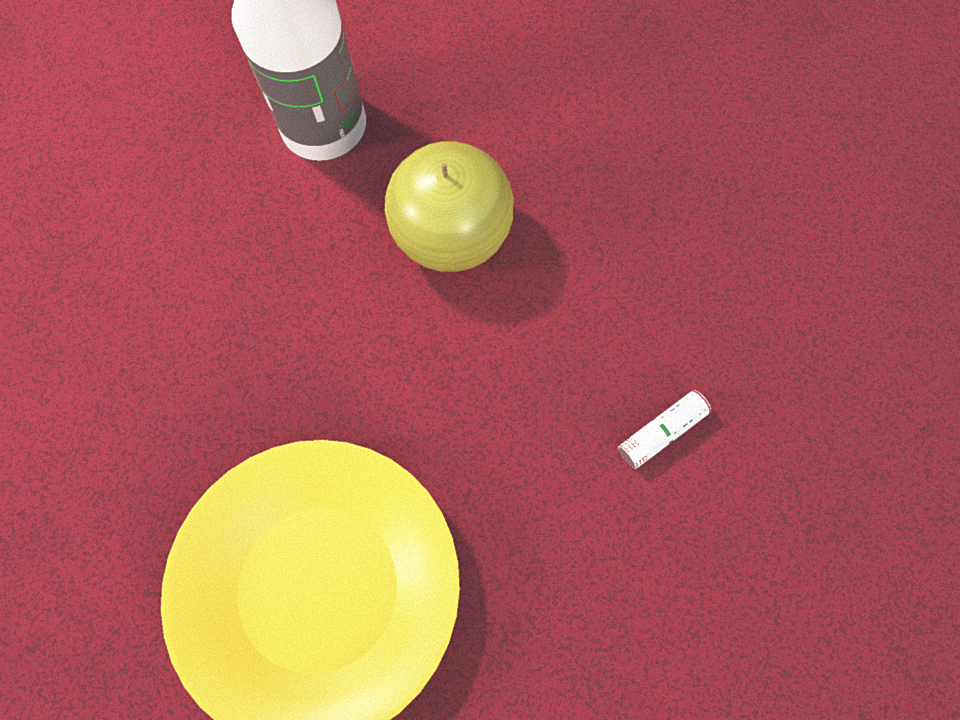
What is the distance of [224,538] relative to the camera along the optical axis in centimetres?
41.9

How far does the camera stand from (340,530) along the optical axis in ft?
1.397

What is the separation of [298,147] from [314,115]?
37 mm

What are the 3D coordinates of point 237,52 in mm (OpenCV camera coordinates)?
(-151, -191, 527)

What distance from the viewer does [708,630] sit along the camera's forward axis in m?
0.409

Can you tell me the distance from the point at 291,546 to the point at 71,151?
0.278 metres

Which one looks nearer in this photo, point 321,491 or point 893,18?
point 321,491

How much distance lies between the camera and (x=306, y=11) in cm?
40.2

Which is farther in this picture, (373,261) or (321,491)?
(373,261)

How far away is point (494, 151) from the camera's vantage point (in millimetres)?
499

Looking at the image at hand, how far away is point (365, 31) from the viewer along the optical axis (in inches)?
20.85

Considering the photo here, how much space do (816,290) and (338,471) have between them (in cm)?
27.5

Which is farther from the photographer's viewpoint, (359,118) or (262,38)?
(359,118)

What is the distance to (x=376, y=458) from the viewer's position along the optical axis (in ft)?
1.382

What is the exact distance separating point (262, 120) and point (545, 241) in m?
0.188

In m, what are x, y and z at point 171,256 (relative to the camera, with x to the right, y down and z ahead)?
(-0.176, -0.059, 0.483)

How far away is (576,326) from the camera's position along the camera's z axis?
1.515 ft
